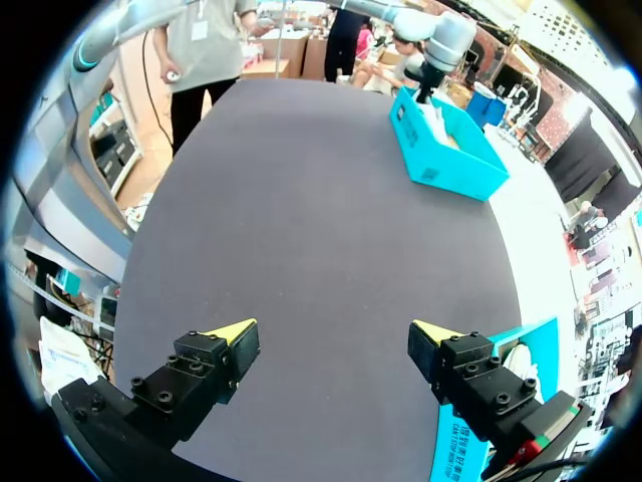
[request] What depth does the camera see the spot at pixel [290, 269] at (centimetres)?
[reply] Approx. 35.2 cm
[request] Determine whether the spot at pixel [252, 311] is positioned at a distance of less than 20 cm from the camera.
[reply] Nope
[request] What is the depth value of the spot at pixel [176, 228] (centimetres)?
[reply] Approx. 33.8 cm
[request] Along the viewing direction, how far away is the spot at pixel [382, 344] (centimetres)?
[reply] Approx. 32.3 cm
[request] From where this photo was taken, how far away is the spot at pixel [223, 275] (centimetres)?
[reply] Approx. 32.3 cm
[request] What distance separates the spot at pixel [183, 387] from the camera (centimetres)?
[reply] Approx. 4.4 cm
[request] Compute the depth of the spot at pixel [439, 280] in camera coordinates. Give it in centimetres.
[reply] Approx. 39.7 cm
[request] What's the as-the-crow-flies distance from the spot at pixel [382, 344] to the spot at pixel [439, 280] (centimetres)?
[reply] Approx. 18.3 cm
